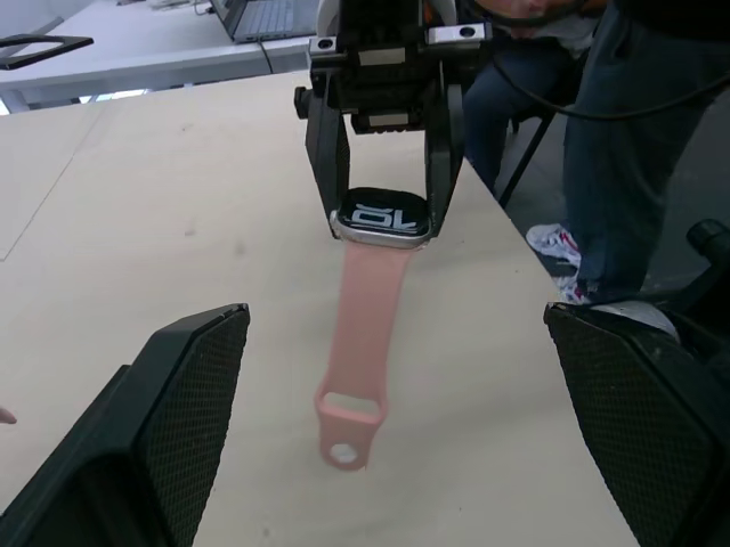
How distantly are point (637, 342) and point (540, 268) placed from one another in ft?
0.914

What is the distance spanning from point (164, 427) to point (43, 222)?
1.654 ft

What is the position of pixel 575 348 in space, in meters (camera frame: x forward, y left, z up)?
(0.091, -0.043, -0.015)

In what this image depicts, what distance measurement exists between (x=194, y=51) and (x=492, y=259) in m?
0.816

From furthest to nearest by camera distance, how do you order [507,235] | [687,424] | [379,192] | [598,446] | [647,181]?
1. [647,181]
2. [507,235]
3. [379,192]
4. [598,446]
5. [687,424]

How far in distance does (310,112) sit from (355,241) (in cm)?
6.9

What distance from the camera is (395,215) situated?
183mm

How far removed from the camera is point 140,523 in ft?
0.203

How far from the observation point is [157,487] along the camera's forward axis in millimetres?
61

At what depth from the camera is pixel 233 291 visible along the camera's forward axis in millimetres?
352

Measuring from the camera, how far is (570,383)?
0.305ft

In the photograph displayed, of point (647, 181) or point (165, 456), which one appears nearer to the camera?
point (165, 456)

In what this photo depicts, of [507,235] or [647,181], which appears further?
[647,181]

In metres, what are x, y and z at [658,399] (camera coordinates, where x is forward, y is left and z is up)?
(0.066, -0.044, -0.019)

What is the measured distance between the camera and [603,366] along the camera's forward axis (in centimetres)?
8.0

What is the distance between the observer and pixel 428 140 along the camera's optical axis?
19.4cm

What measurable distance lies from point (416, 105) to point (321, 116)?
4.9 cm

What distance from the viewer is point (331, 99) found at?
0.207 meters

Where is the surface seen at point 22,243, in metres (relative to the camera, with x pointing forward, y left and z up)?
(0.435, 0.330, 0.029)

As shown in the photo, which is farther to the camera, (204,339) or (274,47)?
(274,47)

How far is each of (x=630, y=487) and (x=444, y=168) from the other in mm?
136

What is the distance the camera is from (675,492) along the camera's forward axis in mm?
63

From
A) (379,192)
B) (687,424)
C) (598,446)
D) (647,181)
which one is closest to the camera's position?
(687,424)
